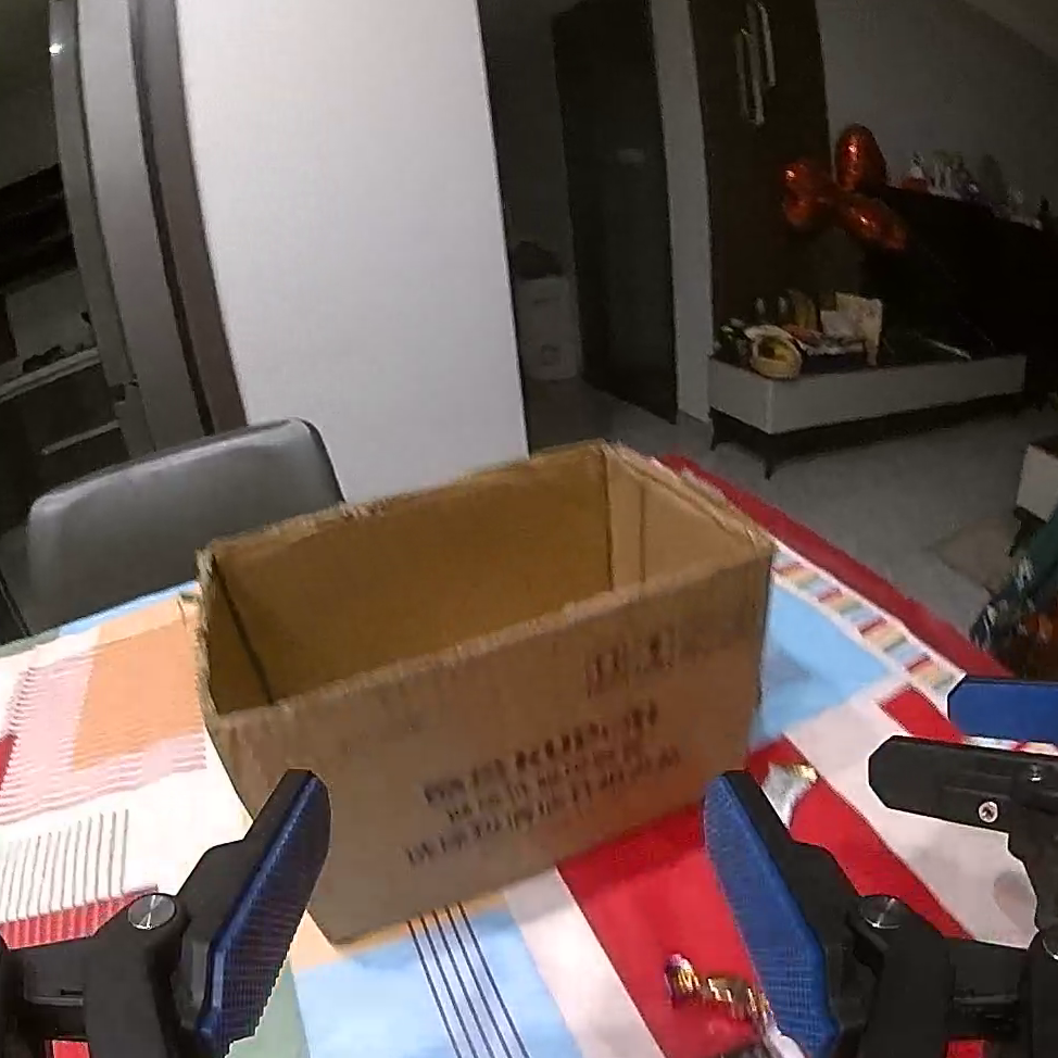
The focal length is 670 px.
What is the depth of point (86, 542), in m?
0.616
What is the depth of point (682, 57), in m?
1.807
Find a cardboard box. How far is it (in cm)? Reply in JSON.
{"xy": [509, 666], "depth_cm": 23.3}
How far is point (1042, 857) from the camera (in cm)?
8.3
